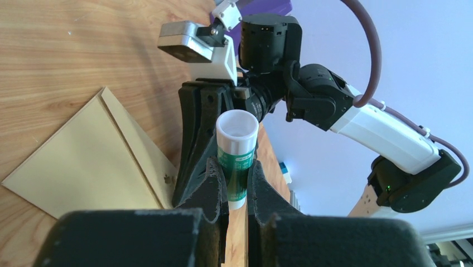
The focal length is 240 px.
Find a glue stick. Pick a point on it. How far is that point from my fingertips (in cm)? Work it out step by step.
Where the fingertips would meet: at (238, 163), depth ≈ 14.9 cm
Glue stick: at (237, 122), depth ≈ 11.4 cm
Forward = object depth − fingertip depth = 11.4 − 14.9 = -3.5 cm
Right of the fingertips ≈ 0.0 cm
Down from the fingertips ≈ -2.4 cm
Distance = √(forward² + right² + down²) = √((-3.5)² + 0.0² + (-2.4)²) = 4.2 cm
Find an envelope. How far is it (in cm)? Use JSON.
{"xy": [99, 168], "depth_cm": 18.4}
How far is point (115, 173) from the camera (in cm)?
19.5
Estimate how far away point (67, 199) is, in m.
0.154
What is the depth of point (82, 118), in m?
0.183
